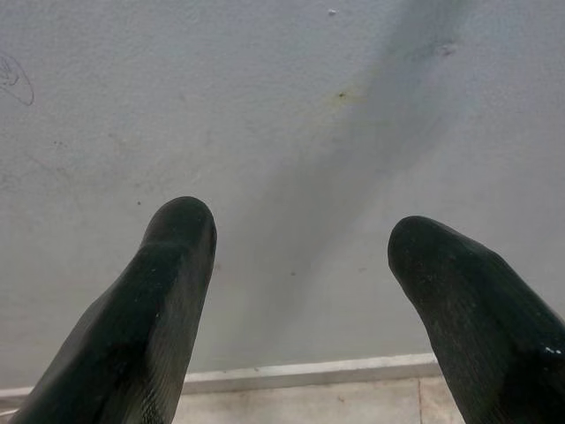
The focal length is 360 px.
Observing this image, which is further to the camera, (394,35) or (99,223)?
(99,223)

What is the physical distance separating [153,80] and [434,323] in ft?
0.832

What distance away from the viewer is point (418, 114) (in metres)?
0.289

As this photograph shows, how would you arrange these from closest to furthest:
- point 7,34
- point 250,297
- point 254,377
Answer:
1. point 7,34
2. point 250,297
3. point 254,377

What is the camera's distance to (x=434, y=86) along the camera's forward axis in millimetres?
272

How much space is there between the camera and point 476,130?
0.302m

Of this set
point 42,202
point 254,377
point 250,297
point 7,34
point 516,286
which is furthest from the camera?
point 254,377

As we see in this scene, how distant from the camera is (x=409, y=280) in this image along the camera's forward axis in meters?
0.095

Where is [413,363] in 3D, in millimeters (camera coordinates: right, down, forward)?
(245, 284, 666)

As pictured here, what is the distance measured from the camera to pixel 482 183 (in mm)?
345

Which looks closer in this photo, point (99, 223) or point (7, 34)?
point (7, 34)

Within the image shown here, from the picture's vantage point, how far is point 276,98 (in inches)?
10.84

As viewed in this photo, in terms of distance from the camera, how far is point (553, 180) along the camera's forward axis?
1.132ft

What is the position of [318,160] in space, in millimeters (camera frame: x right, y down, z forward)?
(31, -47, 318)

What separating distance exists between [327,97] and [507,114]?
0.153 m

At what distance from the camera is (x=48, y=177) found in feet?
1.048

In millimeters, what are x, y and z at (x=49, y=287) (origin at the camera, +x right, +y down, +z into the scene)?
(-288, 92, 435)

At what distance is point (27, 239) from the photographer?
373 mm

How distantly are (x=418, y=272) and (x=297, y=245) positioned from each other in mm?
309

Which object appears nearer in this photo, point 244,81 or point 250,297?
point 244,81

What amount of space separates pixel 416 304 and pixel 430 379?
2.441 ft

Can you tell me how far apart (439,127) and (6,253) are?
458 mm

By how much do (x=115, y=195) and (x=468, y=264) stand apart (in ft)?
1.091
